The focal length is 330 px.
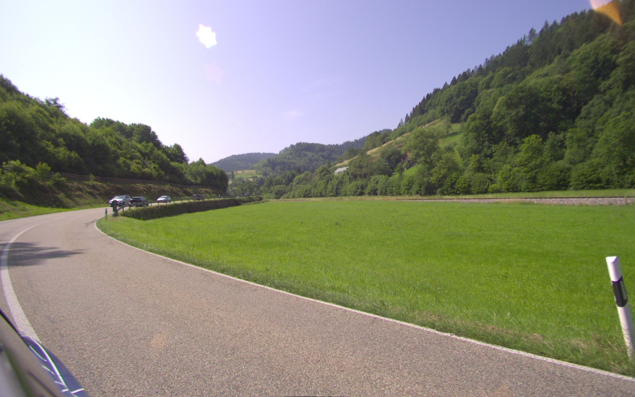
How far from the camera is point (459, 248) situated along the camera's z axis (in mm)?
15558

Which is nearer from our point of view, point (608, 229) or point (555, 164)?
point (608, 229)

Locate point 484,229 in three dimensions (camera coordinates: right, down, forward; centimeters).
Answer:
(1097, 199, 2106)

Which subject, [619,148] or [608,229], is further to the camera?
[619,148]

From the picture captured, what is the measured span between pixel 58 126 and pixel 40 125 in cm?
305

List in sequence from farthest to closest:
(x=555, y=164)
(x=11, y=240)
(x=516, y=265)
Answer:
(x=555, y=164) > (x=11, y=240) > (x=516, y=265)

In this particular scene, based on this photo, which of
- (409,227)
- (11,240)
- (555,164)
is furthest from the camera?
(555,164)

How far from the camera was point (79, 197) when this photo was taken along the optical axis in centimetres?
5111

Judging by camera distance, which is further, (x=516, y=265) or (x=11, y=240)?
(x=11, y=240)

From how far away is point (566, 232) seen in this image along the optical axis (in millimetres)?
17945

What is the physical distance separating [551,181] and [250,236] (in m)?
78.0

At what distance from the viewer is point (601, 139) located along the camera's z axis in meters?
65.8

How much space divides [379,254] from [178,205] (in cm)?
6026

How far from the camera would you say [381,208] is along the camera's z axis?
4705 centimetres

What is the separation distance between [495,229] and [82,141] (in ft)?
243

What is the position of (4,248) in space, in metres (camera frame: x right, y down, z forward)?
(-9.97, 1.62, 10.66)

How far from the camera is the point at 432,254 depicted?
14723 millimetres

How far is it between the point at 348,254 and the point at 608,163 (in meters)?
79.8

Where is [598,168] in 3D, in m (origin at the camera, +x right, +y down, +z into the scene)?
(59.71, -5.91, 68.94)

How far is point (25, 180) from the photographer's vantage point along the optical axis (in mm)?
42664

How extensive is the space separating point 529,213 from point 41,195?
57.3 meters

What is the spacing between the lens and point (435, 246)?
1676 centimetres

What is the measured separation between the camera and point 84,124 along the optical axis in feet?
252
